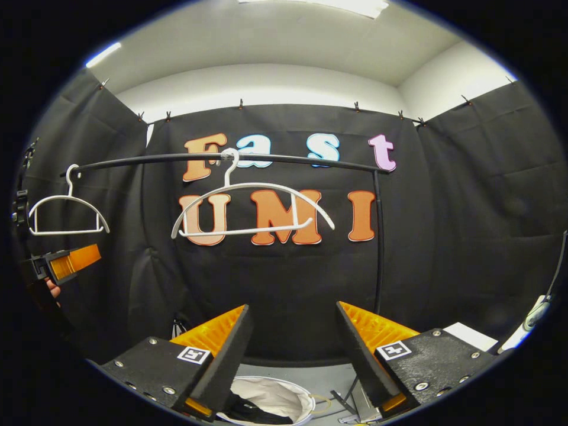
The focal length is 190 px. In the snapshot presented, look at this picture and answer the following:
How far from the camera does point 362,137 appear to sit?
45.09 inches

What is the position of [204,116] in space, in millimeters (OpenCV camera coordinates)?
(-605, -832, 1163)

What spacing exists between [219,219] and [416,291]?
147.4cm

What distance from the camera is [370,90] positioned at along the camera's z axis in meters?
1.685

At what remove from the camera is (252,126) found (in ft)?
3.809

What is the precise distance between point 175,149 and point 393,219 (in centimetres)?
158.6

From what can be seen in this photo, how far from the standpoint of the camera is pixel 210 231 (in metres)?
1.052

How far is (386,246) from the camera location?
1.055 meters

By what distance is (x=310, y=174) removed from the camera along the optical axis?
1108 millimetres

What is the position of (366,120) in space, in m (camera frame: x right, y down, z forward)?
(0.612, -0.788, 1.164)

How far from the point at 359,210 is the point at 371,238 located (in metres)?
0.207

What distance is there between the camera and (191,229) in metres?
1.062

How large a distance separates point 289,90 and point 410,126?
4.066 feet

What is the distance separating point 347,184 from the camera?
1094mm

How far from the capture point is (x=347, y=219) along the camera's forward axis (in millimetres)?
1056

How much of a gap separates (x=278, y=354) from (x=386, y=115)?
2.188 m

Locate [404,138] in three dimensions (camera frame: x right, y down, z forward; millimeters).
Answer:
(928, -668, 1141)

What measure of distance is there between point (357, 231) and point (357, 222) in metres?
0.056
